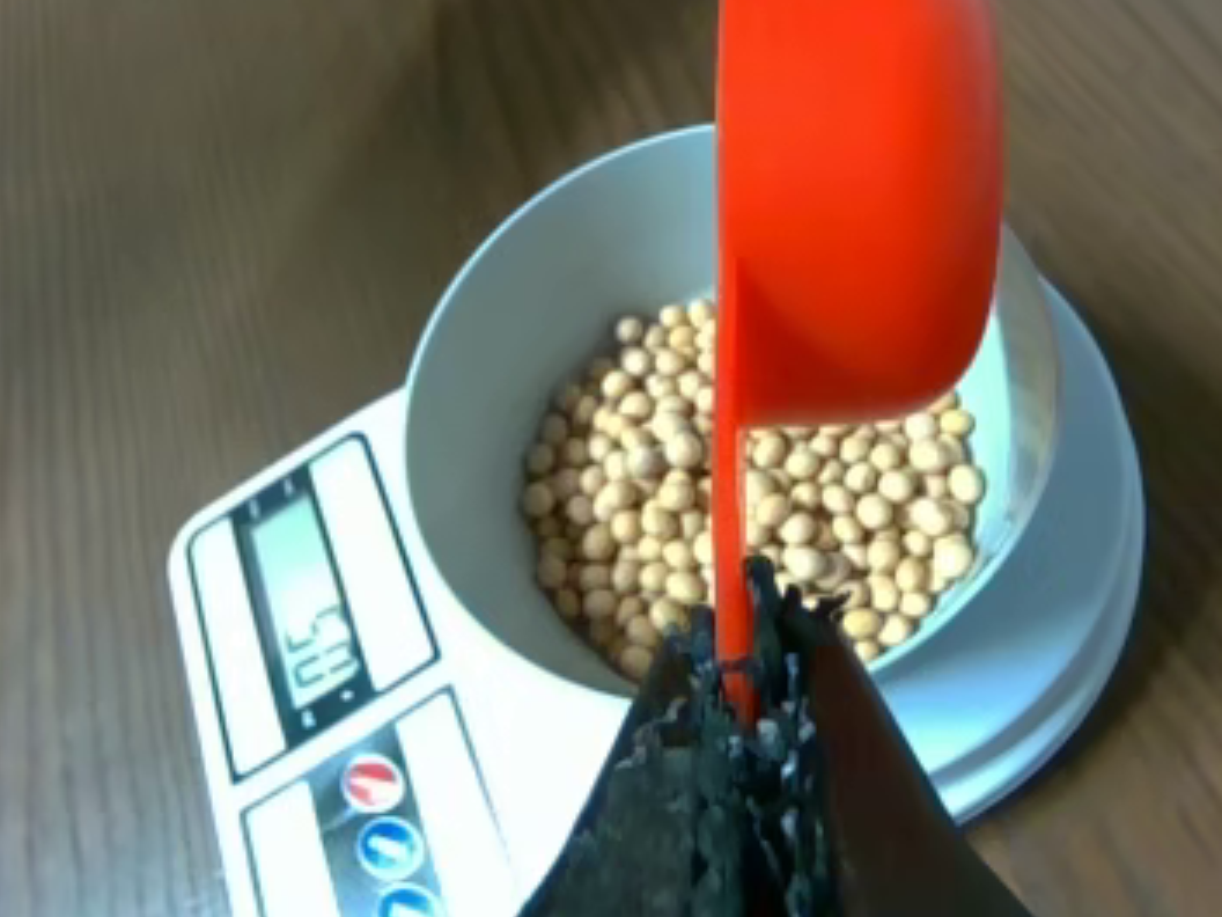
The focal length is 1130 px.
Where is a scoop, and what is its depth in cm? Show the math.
Location: (859, 119)
Opposite edges: (719, 278), (990, 282)
Span in pixels = √((990 − 719)² + (282 − 278)²) = 271 px
Physical span ≈ 2.6 cm
Distance from the camera = focal length × physical span ÷ span in pixels = 1130 × 2.6 ÷ 271 = 10.8 cm
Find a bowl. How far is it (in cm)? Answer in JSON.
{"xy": [598, 255], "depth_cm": 24.4}
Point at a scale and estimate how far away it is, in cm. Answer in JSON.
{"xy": [404, 748], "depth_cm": 24.3}
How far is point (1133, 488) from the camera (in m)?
0.235
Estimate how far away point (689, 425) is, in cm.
23.5
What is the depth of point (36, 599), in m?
0.306
